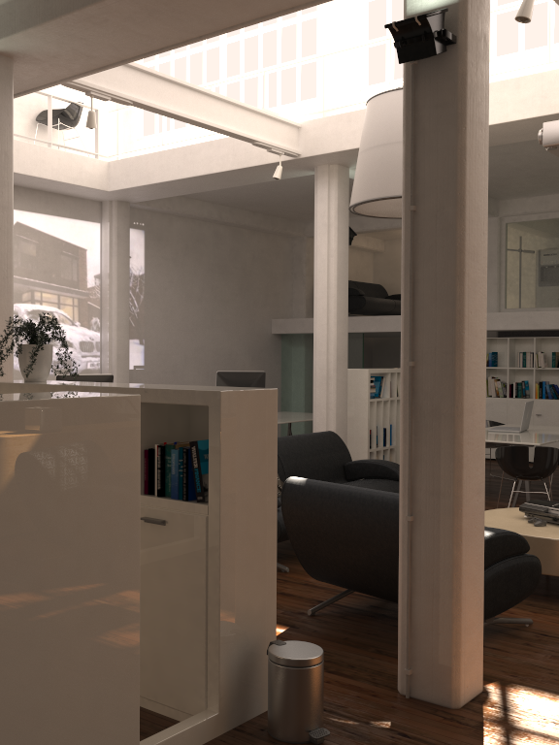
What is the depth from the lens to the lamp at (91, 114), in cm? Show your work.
Edge pixels: (91, 95), (91, 129)
Real span across the line of sight ≈ 38.0 cm
Span in the image = 129 - 95 = 34 px
Focal length ≈ 860 px
Depth = focal length * real span / span in the image = 860 * 38.0 / 34 = 961.2 cm
